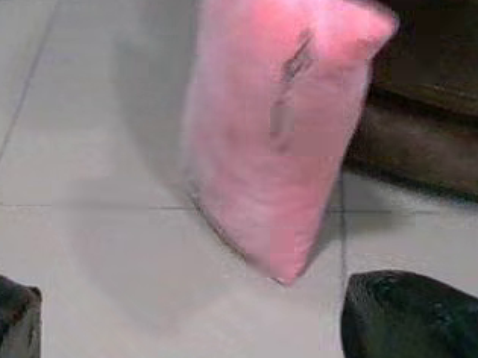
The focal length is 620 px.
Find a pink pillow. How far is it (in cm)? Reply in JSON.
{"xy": [289, 44], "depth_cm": 59.9}
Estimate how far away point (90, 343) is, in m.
0.82
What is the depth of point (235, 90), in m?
0.68
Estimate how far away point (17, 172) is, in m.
1.02
